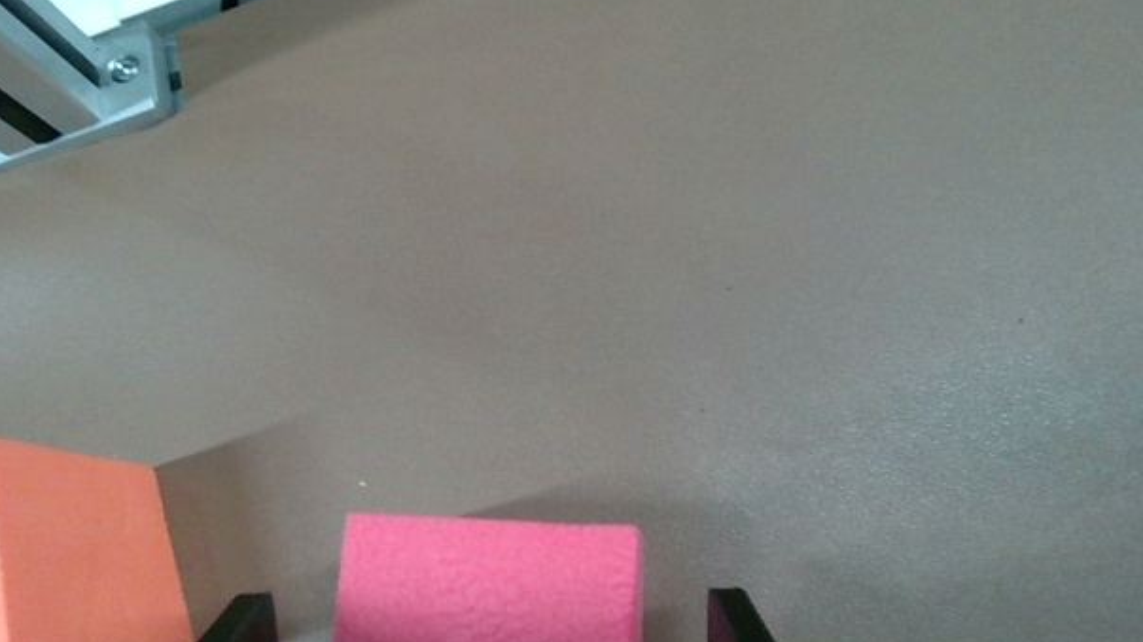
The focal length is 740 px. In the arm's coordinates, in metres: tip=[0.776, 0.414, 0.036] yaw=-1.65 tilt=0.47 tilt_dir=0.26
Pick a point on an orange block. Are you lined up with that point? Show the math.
Orange block: at (46, 582)
Spot straight below the gripper: (493, 603)
Error right in the picture ≈ -0.108 m
Error up in the picture ≈ 0.006 m
Picture right, in the arm's axes = (cos(yaw), sin(yaw)) = (cos(-1.65), sin(-1.65)) = (-0.079, -0.997)
Picture up, in the arm's axes = (-sin(yaw), cos(yaw)) = (0.997, -0.079)
Move = error right × picture right + error up × picture up = -0.108 × (-0.079, -0.997) + 0.006 × (0.997, -0.079) = (0.015, 0.107) m
Target = tip + move = (0.776, 0.414) + (0.015, 0.107) = (0.791, 0.521) m
Length of the move = √(0.015² + 0.107²) = 0.108 m
Lined up (within 0.02 m)? 0.108 ≥ 0.02, so no
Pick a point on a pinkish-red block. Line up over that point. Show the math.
Pinkish-red block: at (502, 599)
Spot straight below the gripper: (493, 603)
Error right in the picture ≈ 0.007 m
Error up in the picture ≈ 0.002 m
Picture right, in the arm's axes = (cos(yaw), sin(yaw)) = (cos(-1.65), sin(-1.65)) = (-0.079, -0.997)
Picture up, in the arm's axes = (-sin(yaw), cos(yaw)) = (0.997, -0.079)
Move = error right × picture right + error up × picture up = 0.007 × (-0.079, -0.997) + 0.002 × (0.997, -0.079) = (0.001, -0.007) m
Target = tip + move = (0.776, 0.414) + (0.001, -0.007) = (0.777, 0.407) m
Length of the move = √(0.001² + (-0.007)²) = 0.007 m
Lined up to begin with (within 0.02 m)? 0.007 < 0.02, so yes
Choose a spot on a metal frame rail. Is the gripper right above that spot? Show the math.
Metal frame rail: at (65, 59)
Spot straight below the gripper: (493, 603)
Error right in the picture ≈ -0.155 m
Error up in the picture ≈ 0.179 m
Picture right, in the arm's axes = (cos(yaw), sin(yaw)) = (cos(-1.65), sin(-1.65)) = (-0.079, -0.997)
Picture up, in the arm's axes = (-sin(yaw), cos(yaw)) = (0.997, -0.079)
Move = error right × picture right + error up × picture up = -0.155 × (-0.079, -0.997) + 0.179 × (0.997, -0.079) = (0.191, 0.140) m
Target = tip + move = (0.776, 0.414) + (0.191, 0.140) = (0.967, 0.554) m
Length of the move = √(0.191² + 0.140²) = 0.237 m
Lined up (within 0.02 m)? 0.237 ≥ 0.02, so no
